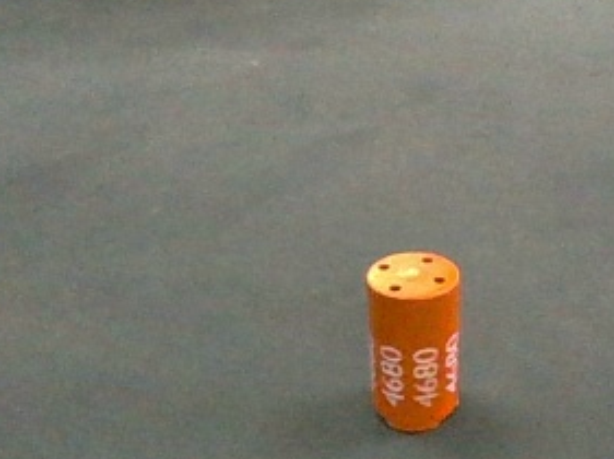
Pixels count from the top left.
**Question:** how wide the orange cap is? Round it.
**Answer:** ~4 cm

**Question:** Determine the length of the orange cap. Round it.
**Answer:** ~9 cm

